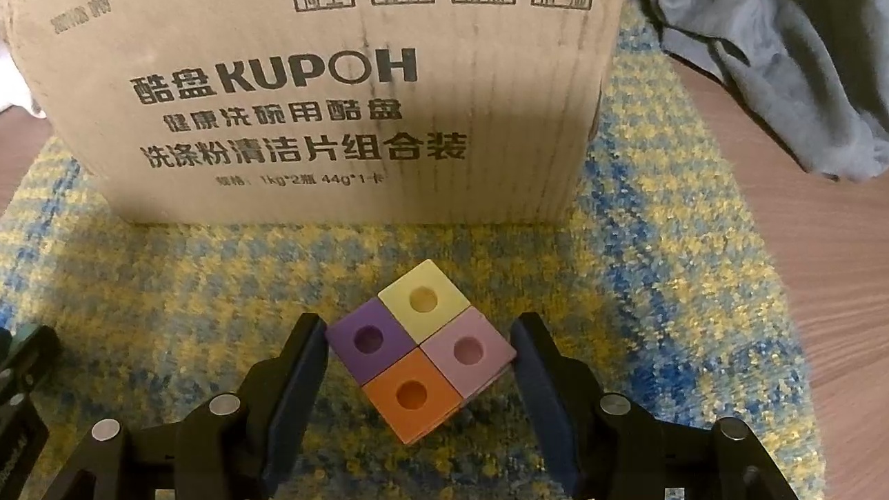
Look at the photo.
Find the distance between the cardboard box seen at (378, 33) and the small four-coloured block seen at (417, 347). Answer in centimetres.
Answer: 8.7 cm
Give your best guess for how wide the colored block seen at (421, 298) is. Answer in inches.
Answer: About 0.7 in.
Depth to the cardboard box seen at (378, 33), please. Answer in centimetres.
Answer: 11.1 cm from the camera.
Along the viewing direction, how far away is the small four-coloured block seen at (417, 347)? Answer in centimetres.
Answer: Approximately 11.0 cm.
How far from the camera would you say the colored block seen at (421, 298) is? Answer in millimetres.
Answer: Close to 119 mm.
